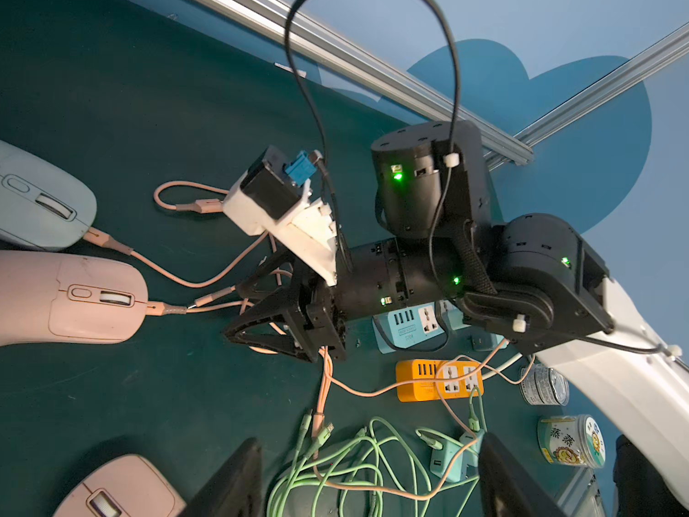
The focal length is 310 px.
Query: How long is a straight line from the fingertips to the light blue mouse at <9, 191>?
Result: ~0.280 metres
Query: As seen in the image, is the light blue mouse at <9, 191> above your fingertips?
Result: yes
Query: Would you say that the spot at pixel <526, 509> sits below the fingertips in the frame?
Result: yes
